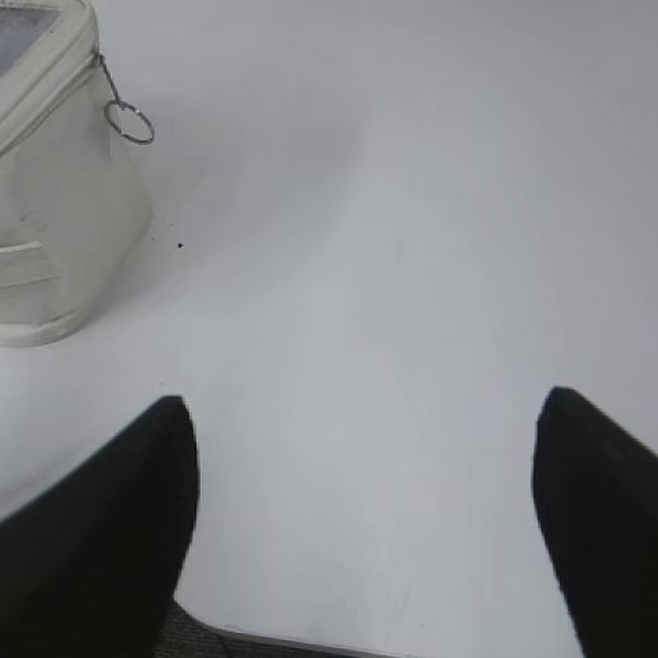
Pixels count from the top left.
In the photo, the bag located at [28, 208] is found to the left of the gripper.
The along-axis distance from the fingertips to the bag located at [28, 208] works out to 8.5 inches.
